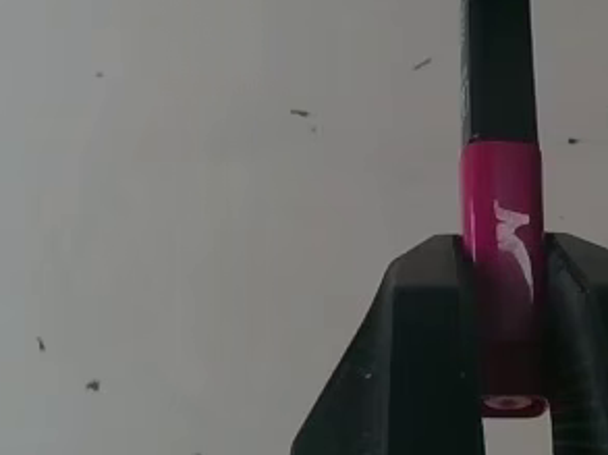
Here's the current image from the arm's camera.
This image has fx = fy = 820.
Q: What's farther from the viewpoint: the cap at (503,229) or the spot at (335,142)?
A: The spot at (335,142) is further.
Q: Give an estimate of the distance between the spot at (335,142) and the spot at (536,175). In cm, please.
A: roughly 11.0 cm
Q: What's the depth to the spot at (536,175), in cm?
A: Maybe 9.7 cm.
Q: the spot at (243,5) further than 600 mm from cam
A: no
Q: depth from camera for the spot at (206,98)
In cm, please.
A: About 22.7 cm.
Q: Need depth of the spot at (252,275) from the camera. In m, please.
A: 0.190 m.
